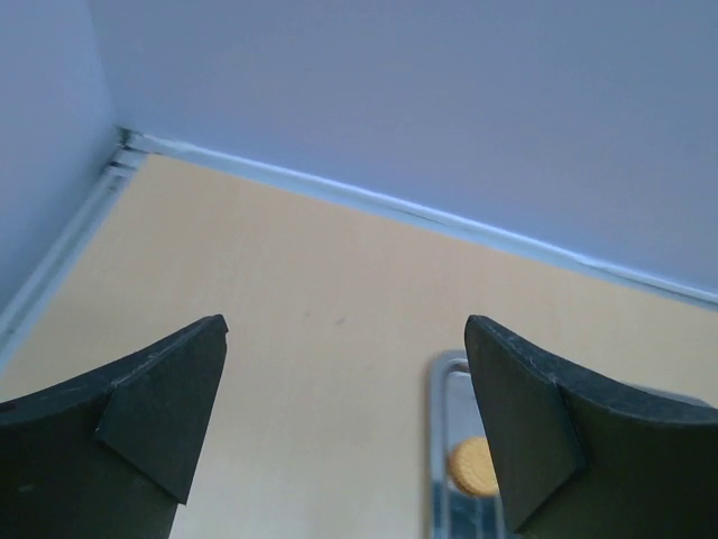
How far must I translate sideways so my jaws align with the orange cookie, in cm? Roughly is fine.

Right by 10cm

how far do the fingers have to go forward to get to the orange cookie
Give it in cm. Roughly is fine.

~3cm

